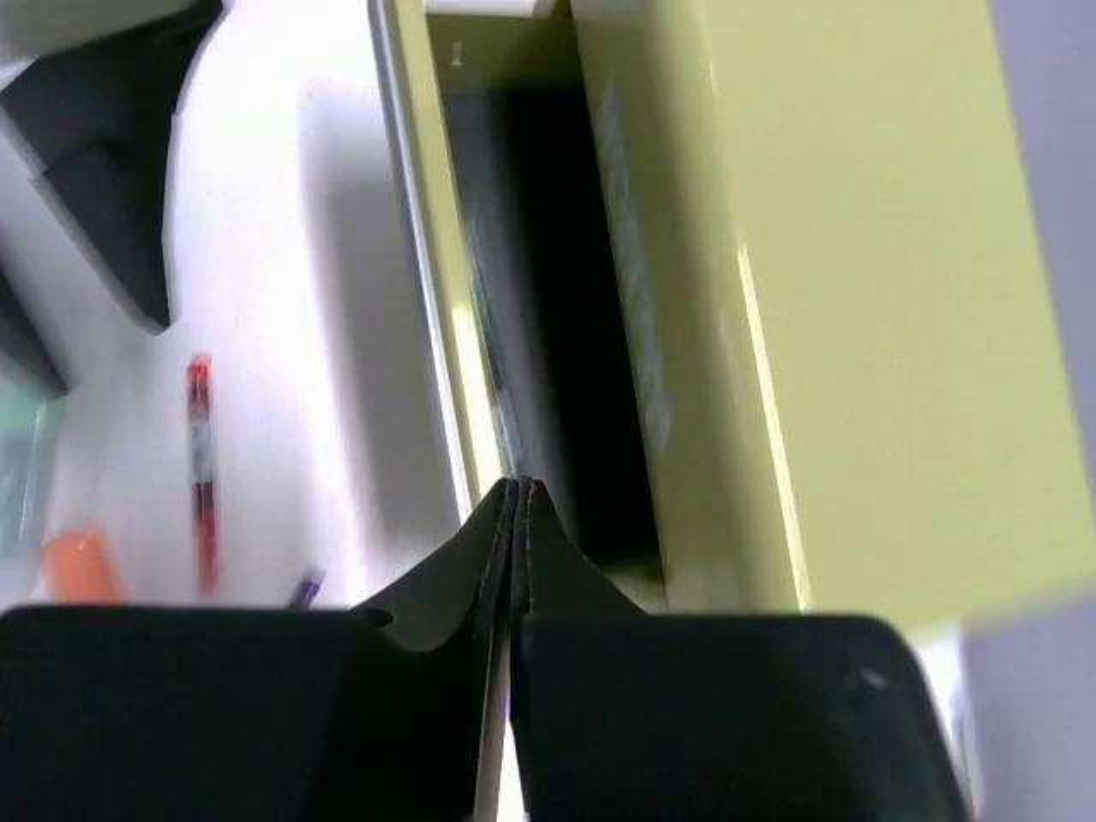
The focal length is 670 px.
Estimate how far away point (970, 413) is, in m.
0.220
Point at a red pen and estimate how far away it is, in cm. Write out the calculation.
Position in the image: (199, 367)
Endpoints: (197, 357), (207, 593)
Apparent span = √((207 - 197)² + (593 - 357)²) = 236 px
True span ≈ 11.7 cm
Depth = focal length × true span / apparent span = 670 × 11.7 / 236 = 33.2 cm
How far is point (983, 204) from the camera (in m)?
0.232
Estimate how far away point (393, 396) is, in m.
0.366
